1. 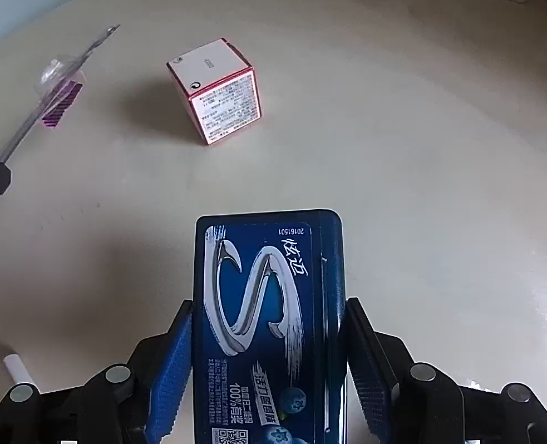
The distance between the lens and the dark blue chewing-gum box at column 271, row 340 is 105 millimeters.
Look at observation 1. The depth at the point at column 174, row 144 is 232 millimeters.
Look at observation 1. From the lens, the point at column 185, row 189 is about 218 millimeters away.
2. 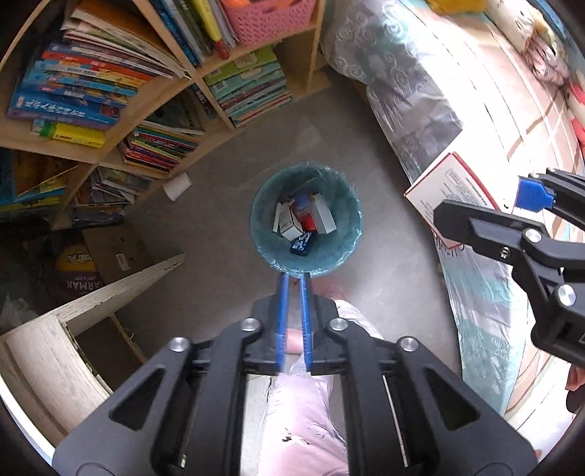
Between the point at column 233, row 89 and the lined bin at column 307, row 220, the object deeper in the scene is the lined bin at column 307, row 220.
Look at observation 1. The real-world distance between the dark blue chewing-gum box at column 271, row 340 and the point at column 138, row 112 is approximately 221 millimeters.
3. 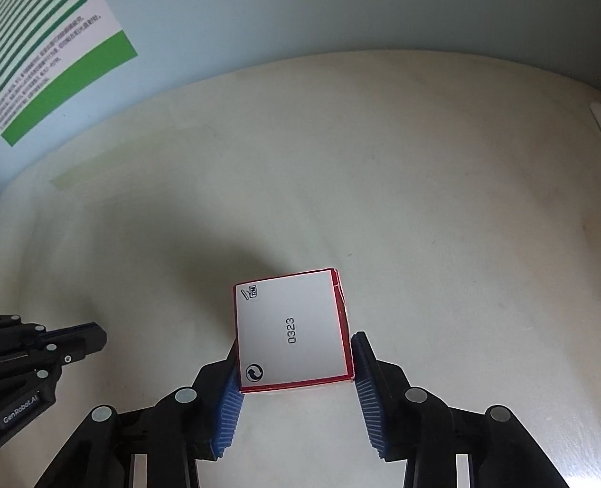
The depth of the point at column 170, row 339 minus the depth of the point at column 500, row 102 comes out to -45 millimeters.
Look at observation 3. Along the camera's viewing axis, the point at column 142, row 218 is 213 millimeters out.
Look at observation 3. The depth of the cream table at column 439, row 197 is 167 millimeters.
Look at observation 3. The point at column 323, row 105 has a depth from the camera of 231 millimeters.
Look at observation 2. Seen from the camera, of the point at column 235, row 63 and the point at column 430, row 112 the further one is the point at column 235, row 63.
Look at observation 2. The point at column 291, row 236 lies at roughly 667 millimeters from the camera.
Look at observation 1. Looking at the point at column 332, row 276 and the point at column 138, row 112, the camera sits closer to the point at column 332, row 276.
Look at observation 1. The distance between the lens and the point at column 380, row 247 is 190 millimeters.
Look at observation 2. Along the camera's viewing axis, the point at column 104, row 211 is 601 millimeters out.
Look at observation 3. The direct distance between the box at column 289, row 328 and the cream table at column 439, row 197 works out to 129 millimeters.
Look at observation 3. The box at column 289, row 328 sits 96 millimeters from the camera.
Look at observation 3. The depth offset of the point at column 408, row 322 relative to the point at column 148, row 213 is -78 millimeters.
